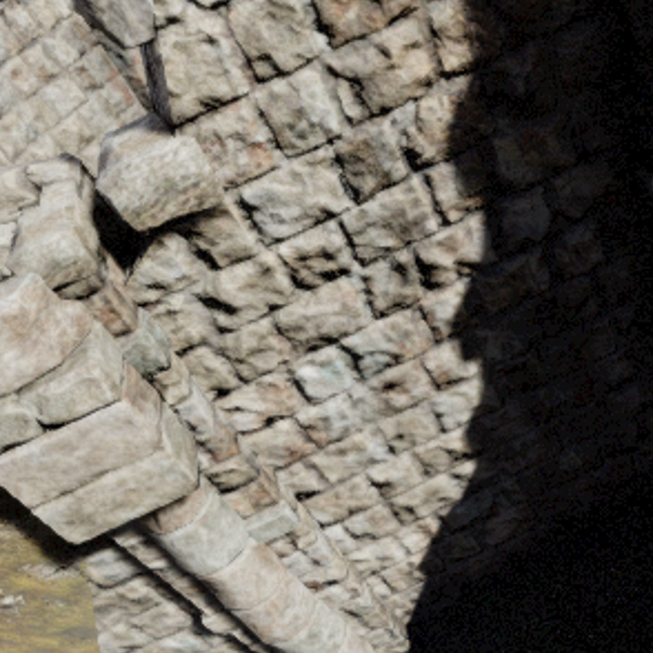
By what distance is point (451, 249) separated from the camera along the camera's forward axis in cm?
532

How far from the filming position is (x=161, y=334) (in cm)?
519

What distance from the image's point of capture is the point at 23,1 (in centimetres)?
1099

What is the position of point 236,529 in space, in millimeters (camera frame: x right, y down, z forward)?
(-720, 1702, 5891)

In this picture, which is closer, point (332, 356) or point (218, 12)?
point (218, 12)

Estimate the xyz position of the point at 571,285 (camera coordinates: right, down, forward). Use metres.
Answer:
(2.03, -0.33, 5.69)

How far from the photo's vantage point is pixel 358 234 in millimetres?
5133

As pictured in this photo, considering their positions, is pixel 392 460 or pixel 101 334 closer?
pixel 101 334

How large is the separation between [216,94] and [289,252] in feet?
3.66

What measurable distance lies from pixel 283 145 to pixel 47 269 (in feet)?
5.30

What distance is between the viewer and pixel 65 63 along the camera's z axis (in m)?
11.5

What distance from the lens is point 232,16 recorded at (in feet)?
14.1

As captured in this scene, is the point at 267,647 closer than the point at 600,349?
No

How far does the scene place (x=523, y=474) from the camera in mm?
6799

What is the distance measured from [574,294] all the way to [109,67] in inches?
361

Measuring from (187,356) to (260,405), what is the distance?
2.40ft

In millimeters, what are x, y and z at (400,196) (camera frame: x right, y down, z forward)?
(545, -883, 5035)

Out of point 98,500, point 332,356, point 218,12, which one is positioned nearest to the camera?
point 218,12

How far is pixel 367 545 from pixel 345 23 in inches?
185

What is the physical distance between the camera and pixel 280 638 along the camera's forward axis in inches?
255

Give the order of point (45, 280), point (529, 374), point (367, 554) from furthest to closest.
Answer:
point (367, 554) → point (529, 374) → point (45, 280)

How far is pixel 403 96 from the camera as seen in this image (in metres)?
4.68

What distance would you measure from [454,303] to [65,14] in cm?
881
